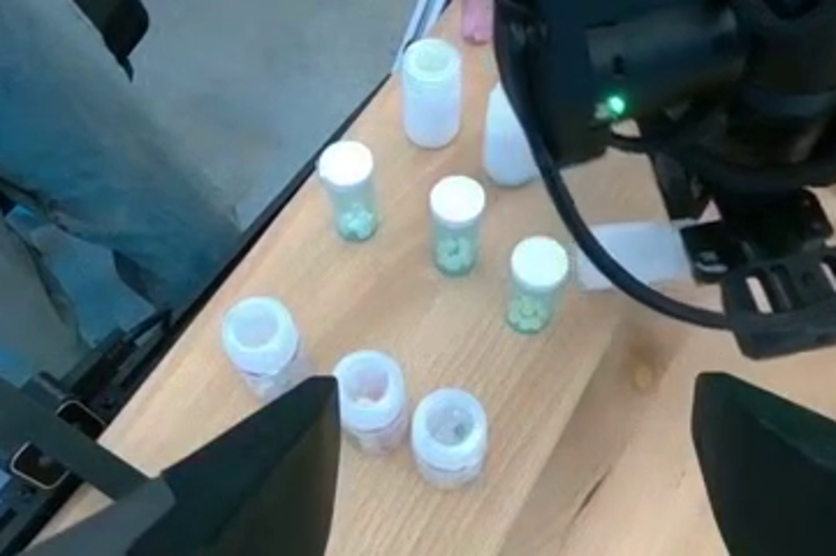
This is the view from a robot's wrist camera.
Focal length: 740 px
Which way would a fan aimed from the bottle at (x=260, y=332) at the white ribbed cap at (x=450, y=425) push the air, left or right as seen by the camera?
right

If you scanned the image starting at its right edge, which would you reach last, the bottle at (x=260, y=332) or the white ribbed cap at (x=450, y=425)?
the bottle

